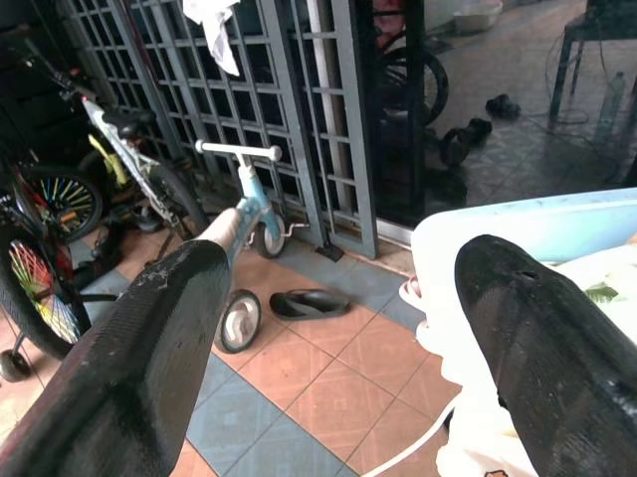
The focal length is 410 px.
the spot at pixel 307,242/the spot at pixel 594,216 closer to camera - the spot at pixel 594,216
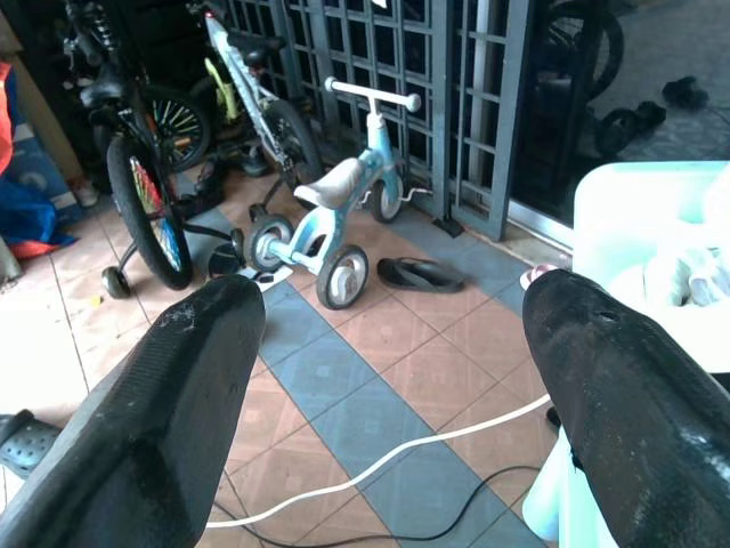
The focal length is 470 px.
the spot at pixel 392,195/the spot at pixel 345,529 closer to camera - the spot at pixel 345,529
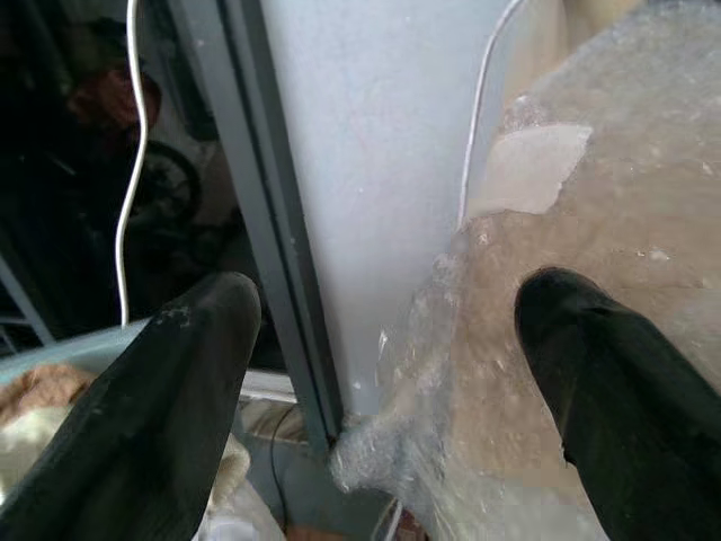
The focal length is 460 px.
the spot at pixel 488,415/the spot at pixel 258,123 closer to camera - the spot at pixel 488,415
